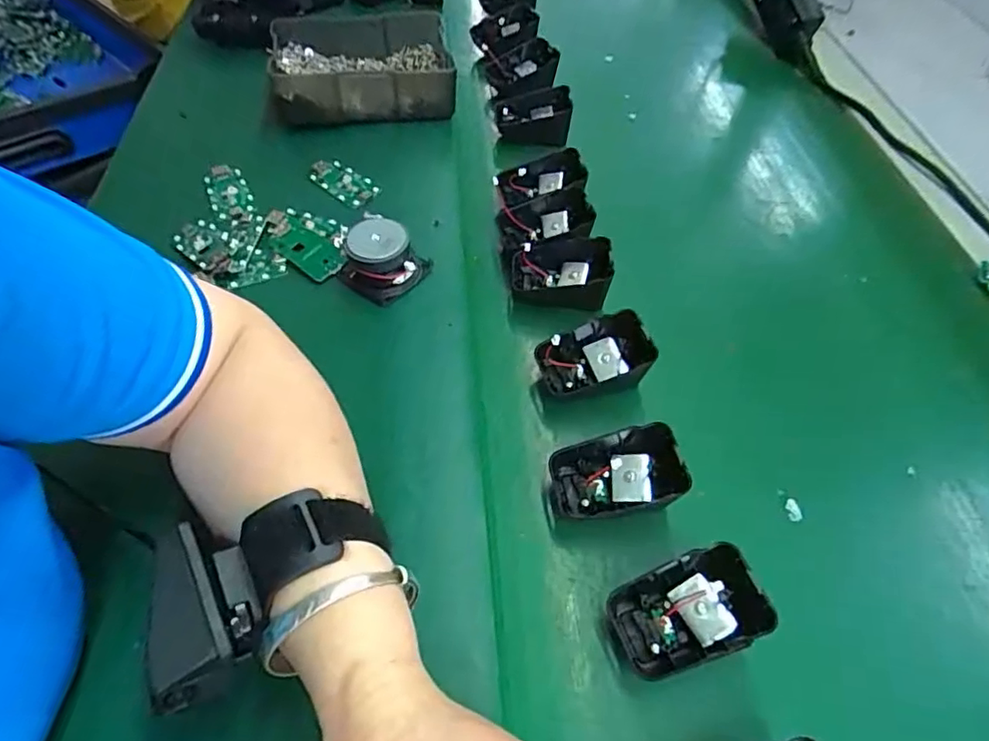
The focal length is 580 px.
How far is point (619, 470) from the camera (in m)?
0.303
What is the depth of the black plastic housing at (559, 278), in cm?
41.5
